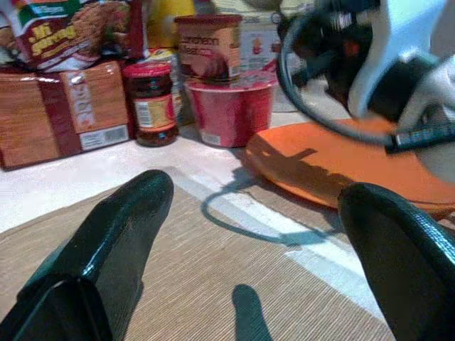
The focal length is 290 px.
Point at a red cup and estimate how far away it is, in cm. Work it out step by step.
Position in the image: (232, 111)
Edge pixels: (195, 116), (271, 106)
Span in pixels = √((271 − 195)² + (116 − 106)²) = 77 px
True span ≈ 10.2 cm
Depth = focal length × true span / span in pixels = 290 × 10.2 / 77 = 38.4 cm
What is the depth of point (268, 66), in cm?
45.7
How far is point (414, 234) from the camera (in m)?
0.067
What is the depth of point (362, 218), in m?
0.087
